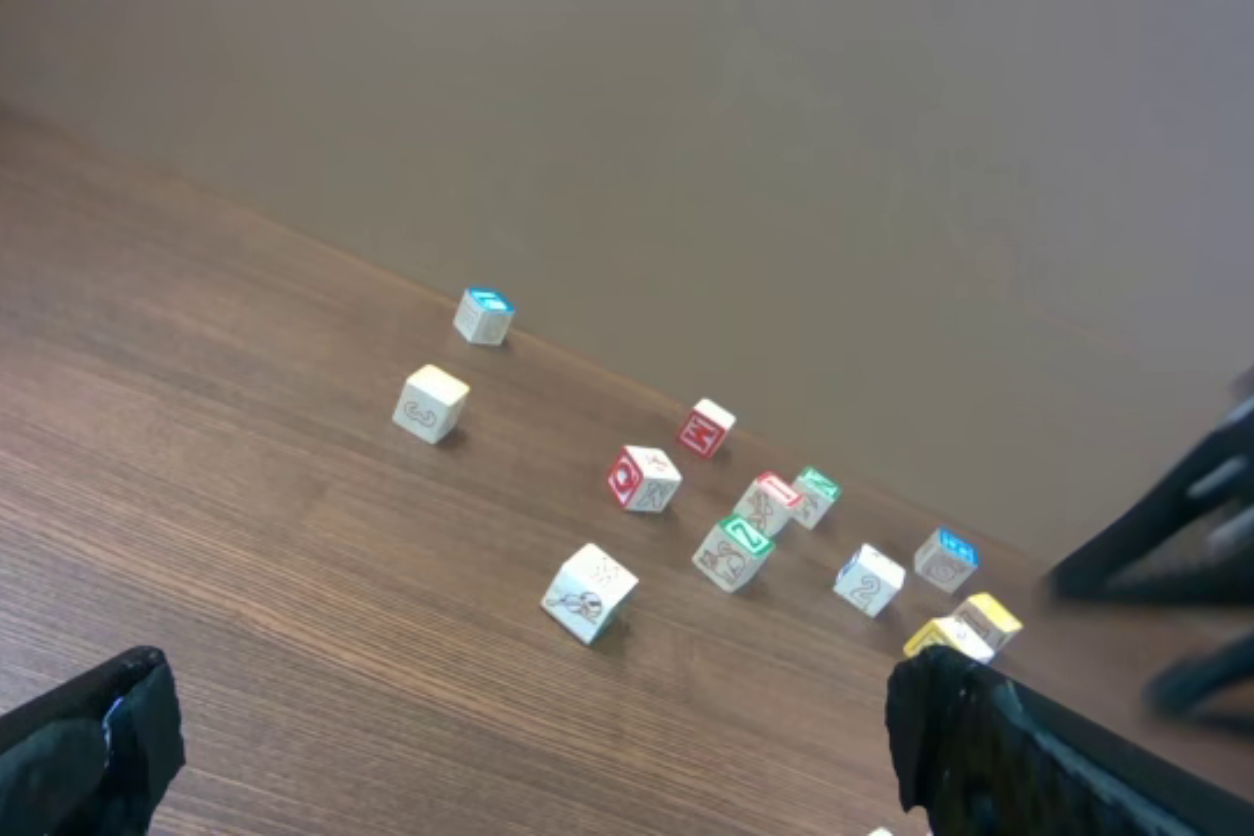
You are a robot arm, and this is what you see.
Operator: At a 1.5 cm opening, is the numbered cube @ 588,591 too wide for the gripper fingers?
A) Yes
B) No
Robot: A
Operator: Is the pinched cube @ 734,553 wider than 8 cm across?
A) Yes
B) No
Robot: B
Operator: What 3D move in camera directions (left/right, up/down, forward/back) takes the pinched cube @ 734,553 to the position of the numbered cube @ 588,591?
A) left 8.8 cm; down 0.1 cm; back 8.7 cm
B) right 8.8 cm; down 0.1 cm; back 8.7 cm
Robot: A
